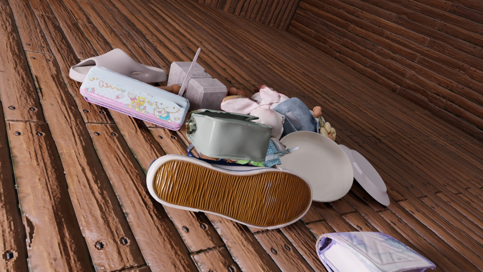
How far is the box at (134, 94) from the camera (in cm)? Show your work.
Opposite edges: (83, 80), (185, 115)
Physical span across the line of sight ~ 22.6 cm
Span in pixels = sqrt((185 - 83)**2 + (115 - 80)**2) = 108 px
Focal length ~ 350 px
Depth = focal length * physical span / span in pixels = 350 * 22.6 / 108 = 73.2 cm
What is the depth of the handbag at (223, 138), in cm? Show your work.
Opposite edges: (186, 128), (271, 138)
Physical span across the line of sight ~ 14.4 cm
Span in pixels = sqrt((271 - 186)**2 + (138 - 128)**2) = 86 px
Depth = focal length * physical span / span in pixels = 350 * 14.4 / 86 = 58.6 cm
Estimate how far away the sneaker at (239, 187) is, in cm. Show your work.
Opposite edges: (146, 181), (311, 204)
Physical span across the line of sight ~ 28.8 cm
Span in pixels = sqrt((311 - 146)**2 + (204 - 181)**2) = 167 px
Depth = focal length * physical span / span in pixels = 350 * 28.8 / 167 = 60.4 cm
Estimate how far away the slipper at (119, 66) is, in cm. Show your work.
Opposite edges: (69, 71), (166, 72)
Physical span across the line of sight ~ 24.1 cm
Span in pixels = sqrt((166 - 69)**2 + (72 - 71)**2) = 97 px
Depth = focal length * physical span / span in pixels = 350 * 24.1 / 97 = 87.0 cm
